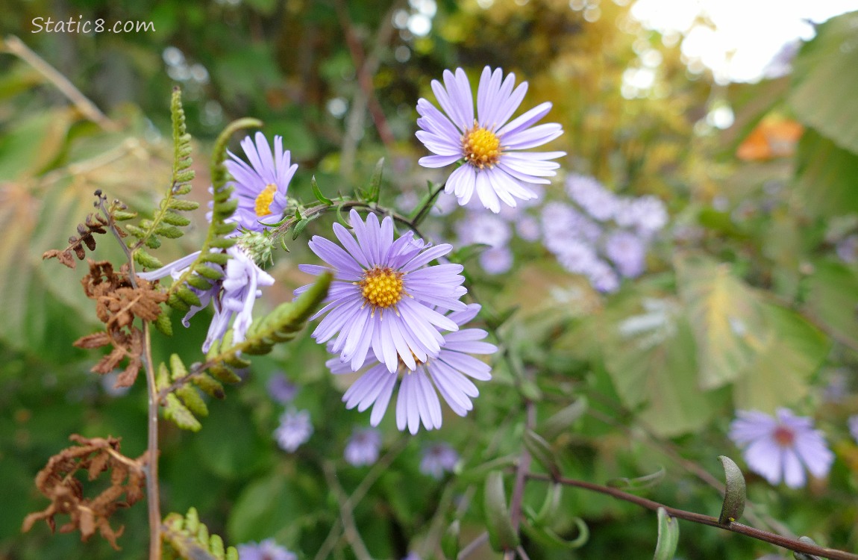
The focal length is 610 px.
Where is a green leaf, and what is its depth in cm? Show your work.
Location: (655, 363)
Endpoints: (621, 296), (689, 431)
Apparent size = sqrt((689 - 621)**2 + (431 - 296)**2) = 151 px
Real size ~ 6.9 cm
Distance from the camera = focal length * real size / apparent size = 610 * 6.9 / 151 = 27.9 cm
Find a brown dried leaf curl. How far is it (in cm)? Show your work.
Location: (73, 487)
Endpoints: (22, 531), (145, 453)
Apparent size = sqrt((145 - 22)**2 + (531 - 453)**2) = 146 px
Real size ~ 2.9 cm
Distance from the camera = focal length * real size / apparent size = 610 * 2.9 / 146 = 12.1 cm
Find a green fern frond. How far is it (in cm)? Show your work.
Location: (215, 225)
Endpoints: (186, 309), (243, 119)
Apparent size = sqrt((243 - 186)**2 + (309 - 119)**2) = 198 px
Real size ~ 4.0 cm
Distance from the camera = focal length * real size / apparent size = 610 * 4.0 / 198 = 12.3 cm
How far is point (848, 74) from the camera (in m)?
0.261
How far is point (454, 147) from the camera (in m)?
0.152
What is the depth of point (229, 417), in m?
0.341
